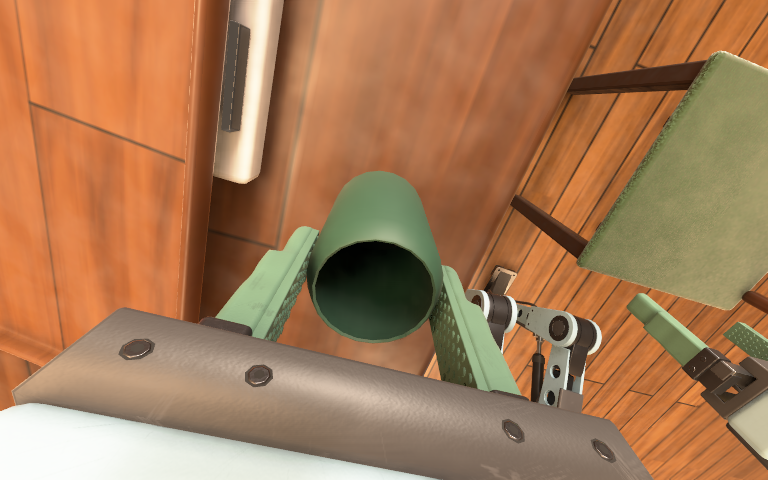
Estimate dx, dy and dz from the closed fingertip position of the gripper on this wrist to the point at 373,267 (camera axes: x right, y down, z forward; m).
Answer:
(-0.002, 0.006, 0.048)

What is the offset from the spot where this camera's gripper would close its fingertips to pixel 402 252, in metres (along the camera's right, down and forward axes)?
(0.018, -0.003, 0.057)

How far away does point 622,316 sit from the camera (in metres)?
1.297

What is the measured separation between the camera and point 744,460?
1.717 meters

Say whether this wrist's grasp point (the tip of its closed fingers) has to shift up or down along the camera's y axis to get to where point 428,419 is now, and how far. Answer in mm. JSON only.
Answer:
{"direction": "down", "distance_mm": 22}

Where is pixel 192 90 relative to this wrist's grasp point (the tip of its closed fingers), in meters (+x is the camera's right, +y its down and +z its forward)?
(-0.115, -0.105, 0.035)

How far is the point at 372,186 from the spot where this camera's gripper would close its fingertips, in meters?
0.042

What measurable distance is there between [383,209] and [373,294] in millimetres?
62

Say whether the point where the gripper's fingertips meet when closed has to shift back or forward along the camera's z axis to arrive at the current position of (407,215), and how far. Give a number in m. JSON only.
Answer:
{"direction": "back", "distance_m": 0.020}

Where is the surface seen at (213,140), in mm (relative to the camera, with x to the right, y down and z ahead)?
(-123, -72, 216)

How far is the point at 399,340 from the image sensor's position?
37.0cm

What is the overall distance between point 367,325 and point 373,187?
0.233 ft

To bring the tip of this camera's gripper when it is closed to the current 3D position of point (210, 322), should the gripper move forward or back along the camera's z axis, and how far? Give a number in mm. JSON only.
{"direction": "back", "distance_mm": 80}

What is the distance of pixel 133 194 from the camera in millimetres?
243

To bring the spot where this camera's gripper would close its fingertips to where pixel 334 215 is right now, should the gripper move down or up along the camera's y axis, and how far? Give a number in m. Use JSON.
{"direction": "up", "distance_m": 0.024}

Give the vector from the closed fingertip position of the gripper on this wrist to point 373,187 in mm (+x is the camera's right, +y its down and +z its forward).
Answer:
(-1, -40, 8)

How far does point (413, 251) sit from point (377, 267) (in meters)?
0.089

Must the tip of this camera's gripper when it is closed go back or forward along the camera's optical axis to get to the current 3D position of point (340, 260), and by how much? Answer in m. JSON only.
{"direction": "forward", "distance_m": 0.033}

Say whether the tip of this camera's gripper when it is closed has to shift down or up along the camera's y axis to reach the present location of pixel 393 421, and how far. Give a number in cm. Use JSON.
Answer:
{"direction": "down", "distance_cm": 2.1}

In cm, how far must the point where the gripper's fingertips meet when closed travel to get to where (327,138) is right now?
16.5
